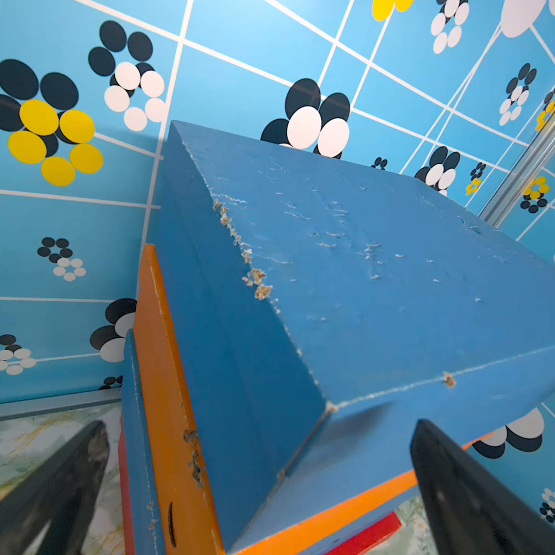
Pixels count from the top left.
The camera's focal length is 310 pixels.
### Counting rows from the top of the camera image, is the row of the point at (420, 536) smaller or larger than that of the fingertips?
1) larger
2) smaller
1

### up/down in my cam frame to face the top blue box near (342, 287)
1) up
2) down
1

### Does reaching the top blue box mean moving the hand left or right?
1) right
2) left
1

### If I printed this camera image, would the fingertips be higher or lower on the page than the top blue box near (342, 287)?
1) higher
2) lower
2

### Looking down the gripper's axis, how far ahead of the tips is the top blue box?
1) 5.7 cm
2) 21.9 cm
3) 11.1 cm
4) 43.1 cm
1

